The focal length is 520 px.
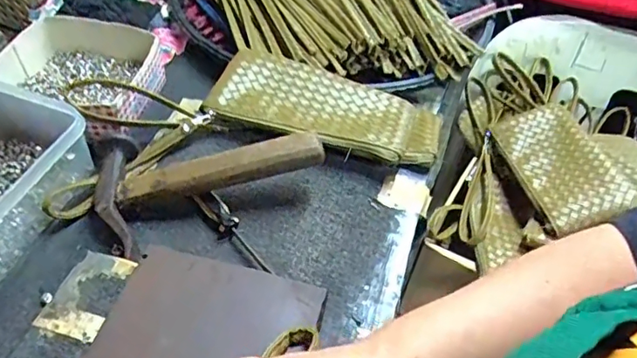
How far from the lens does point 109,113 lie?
49.7 centimetres

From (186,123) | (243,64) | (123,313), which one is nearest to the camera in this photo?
(123,313)

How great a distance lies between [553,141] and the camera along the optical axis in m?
0.686

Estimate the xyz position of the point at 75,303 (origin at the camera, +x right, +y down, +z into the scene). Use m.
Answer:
(-0.170, 0.087, 0.362)

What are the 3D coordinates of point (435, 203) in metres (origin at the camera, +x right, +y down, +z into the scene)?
(0.222, 0.045, 0.975)

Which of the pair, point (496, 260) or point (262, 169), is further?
point (496, 260)

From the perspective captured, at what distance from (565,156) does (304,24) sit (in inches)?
14.55

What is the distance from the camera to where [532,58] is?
32.69 inches

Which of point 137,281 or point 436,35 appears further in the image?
point 436,35

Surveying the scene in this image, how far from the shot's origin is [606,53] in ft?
2.543

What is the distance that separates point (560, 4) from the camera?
30.34 inches

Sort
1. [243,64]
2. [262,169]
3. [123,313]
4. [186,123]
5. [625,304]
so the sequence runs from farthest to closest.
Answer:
[243,64], [186,123], [262,169], [123,313], [625,304]

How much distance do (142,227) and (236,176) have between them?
0.305 feet

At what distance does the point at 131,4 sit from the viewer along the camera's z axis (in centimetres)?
70.2

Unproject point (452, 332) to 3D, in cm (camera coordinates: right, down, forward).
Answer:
(6.6, 7.6, 25.5)

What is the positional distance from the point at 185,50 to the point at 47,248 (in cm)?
32.3

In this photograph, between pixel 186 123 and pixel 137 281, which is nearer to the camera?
pixel 137 281

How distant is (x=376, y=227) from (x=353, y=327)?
0.323 feet

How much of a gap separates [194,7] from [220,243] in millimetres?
364

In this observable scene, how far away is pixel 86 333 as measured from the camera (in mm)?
348

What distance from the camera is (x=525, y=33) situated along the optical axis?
2.634ft

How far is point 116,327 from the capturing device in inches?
13.17

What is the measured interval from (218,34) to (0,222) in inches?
12.75
